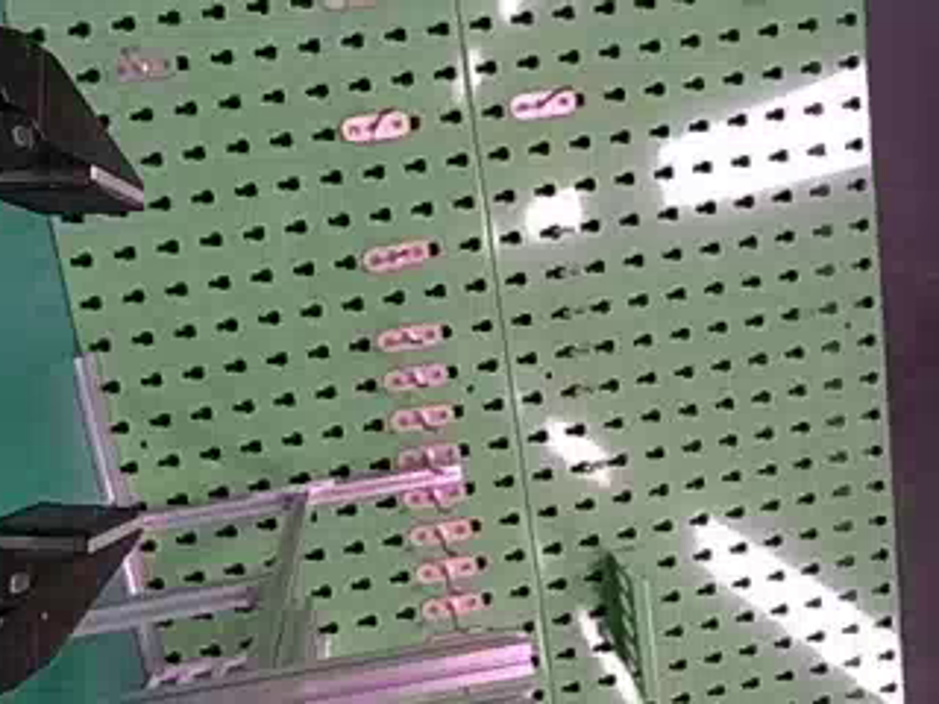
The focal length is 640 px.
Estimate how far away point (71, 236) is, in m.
0.720
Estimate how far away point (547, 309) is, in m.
0.777
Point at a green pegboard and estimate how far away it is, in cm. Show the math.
Pixel: (649, 286)
Opposite edges: (98, 352), (881, 352)
Size in pixels = 881 - 98 = 783 px
True size ~ 98.8 cm
Distance from the camera = focal length * true size / size in pixels = 640 * 98.8 / 783 = 80.8 cm
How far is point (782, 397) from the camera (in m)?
0.816
